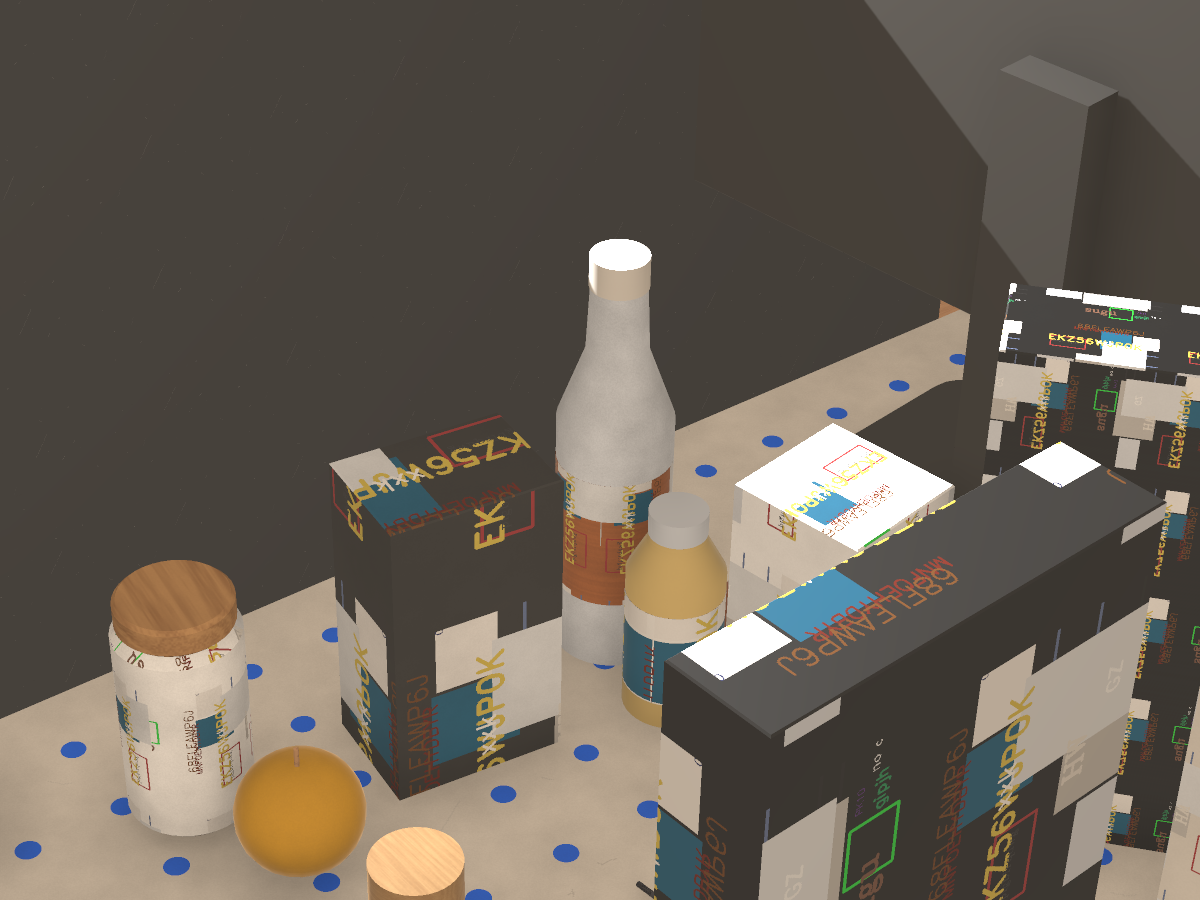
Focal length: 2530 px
> What depth does the camera see point column 1106, row 716 at?
[A] 2.1 feet [B] 5.0 feet [C] 3.2 feet
[C] 3.2 feet
> What is the Euclidean distance between the box near column 448, row 602 and the bottle near column 610, row 450?
[A] 0.4 feet [B] 0.2 feet
[A] 0.4 feet
> Need depth of the bottle near column 610, row 450 from the camera.
[A] 2.0 feet [B] 4.1 feet [C] 0.5 feet [D] 0.9 feet
[B] 4.1 feet
